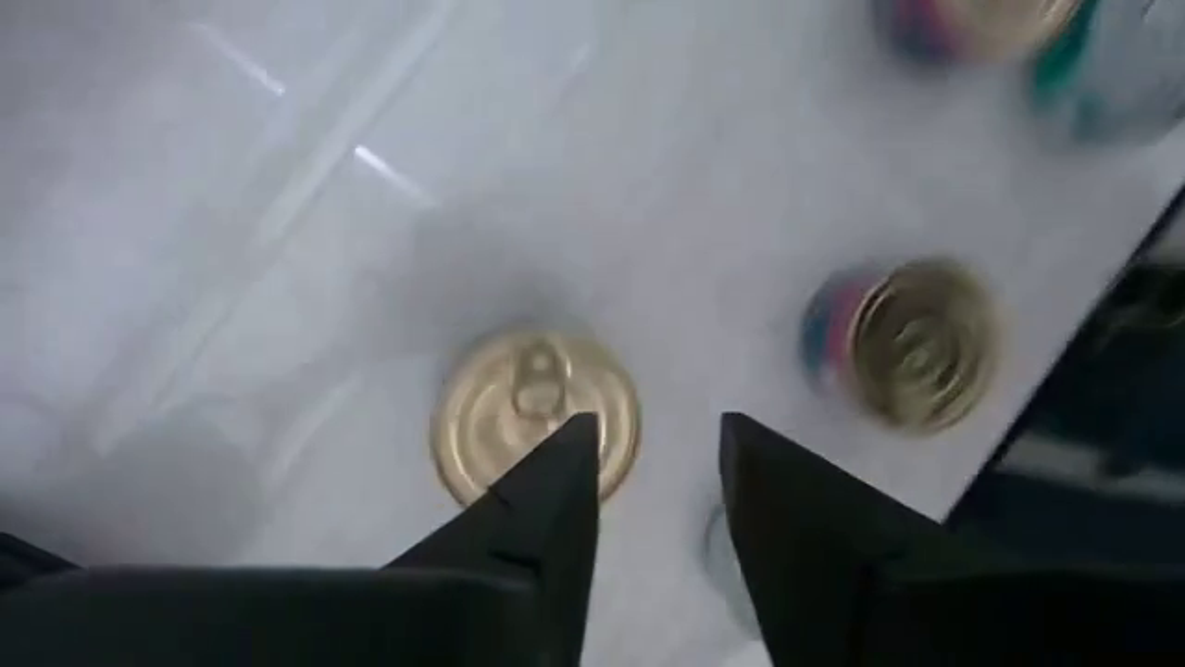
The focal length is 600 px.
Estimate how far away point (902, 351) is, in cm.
28.3
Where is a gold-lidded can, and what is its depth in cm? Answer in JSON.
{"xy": [898, 325], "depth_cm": 28.0}
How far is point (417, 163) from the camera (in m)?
0.26
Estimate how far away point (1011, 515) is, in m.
0.38
